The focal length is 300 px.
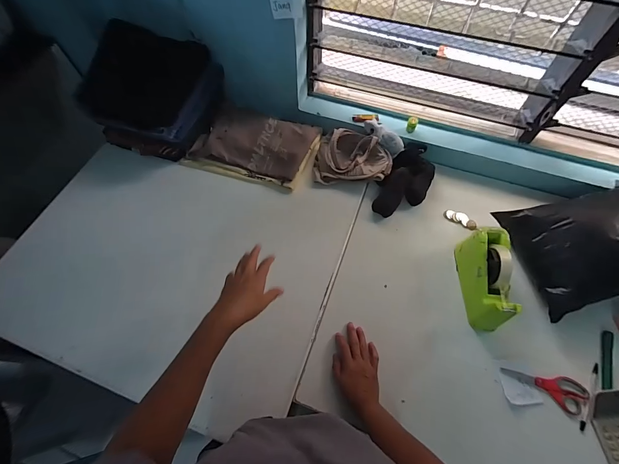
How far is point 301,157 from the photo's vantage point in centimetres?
82.7

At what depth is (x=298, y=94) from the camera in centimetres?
84.0

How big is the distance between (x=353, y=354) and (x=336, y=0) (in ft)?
2.712

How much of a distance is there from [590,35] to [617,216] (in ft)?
1.235

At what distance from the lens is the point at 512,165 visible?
30.82 inches

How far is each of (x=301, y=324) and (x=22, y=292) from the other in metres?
0.576

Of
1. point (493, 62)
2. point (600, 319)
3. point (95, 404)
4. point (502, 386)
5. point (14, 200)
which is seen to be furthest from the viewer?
point (95, 404)

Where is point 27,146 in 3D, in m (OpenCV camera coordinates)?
(-0.836, -0.254, 0.887)

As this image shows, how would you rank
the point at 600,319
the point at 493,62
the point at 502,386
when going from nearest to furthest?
the point at 502,386 < the point at 600,319 < the point at 493,62

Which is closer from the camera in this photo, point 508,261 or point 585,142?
point 508,261

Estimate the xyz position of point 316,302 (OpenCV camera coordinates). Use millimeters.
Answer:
(17, 161, 679)

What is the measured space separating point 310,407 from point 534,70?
93.3 centimetres

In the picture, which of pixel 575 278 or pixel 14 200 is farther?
pixel 14 200

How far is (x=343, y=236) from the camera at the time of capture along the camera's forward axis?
2.481ft

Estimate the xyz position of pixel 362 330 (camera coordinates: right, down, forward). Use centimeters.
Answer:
(11.4, 21.2, 64.6)

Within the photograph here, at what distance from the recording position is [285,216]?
0.794 meters

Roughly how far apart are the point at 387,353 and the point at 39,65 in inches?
48.42

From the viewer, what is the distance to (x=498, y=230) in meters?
0.645

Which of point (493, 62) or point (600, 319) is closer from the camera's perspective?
point (600, 319)

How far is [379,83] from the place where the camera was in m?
0.881

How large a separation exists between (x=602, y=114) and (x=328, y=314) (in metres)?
0.851

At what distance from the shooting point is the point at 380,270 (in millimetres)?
714

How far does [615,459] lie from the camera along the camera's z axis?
53.3 centimetres
